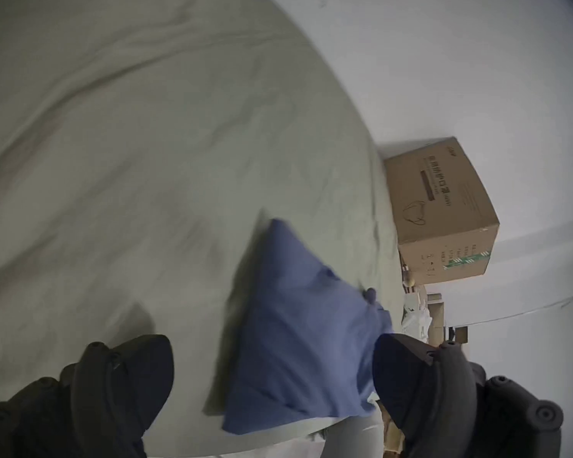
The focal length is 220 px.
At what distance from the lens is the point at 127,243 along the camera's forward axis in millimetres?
96

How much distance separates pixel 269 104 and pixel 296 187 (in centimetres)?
12.0

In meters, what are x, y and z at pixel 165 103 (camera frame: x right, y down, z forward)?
(-0.090, -0.097, 0.132)

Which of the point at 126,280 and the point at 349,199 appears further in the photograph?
the point at 349,199

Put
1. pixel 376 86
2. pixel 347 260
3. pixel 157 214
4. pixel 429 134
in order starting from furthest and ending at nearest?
pixel 429 134 → pixel 376 86 → pixel 347 260 → pixel 157 214

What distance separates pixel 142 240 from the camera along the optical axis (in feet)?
0.340

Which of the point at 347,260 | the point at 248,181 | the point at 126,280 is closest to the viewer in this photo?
the point at 126,280

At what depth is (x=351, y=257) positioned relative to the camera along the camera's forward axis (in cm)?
35.1

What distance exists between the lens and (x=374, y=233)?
53.1 cm

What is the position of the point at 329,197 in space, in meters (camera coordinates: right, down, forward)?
(0.066, -0.049, 0.330)

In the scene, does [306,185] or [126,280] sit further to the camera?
[306,185]

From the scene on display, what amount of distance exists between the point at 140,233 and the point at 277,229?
10.9 centimetres

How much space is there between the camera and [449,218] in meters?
0.801

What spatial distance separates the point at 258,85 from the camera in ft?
0.822

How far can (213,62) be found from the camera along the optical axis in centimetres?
18.8

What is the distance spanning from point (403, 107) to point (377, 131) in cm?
20.4

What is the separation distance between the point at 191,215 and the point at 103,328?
0.087 meters

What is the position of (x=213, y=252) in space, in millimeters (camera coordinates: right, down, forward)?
(-49, 16, 142)

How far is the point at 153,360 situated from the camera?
0.210ft

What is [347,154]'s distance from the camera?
19.65 inches

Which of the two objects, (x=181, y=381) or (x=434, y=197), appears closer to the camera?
(x=181, y=381)

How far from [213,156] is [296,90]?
286mm

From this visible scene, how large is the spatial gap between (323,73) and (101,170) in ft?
2.538
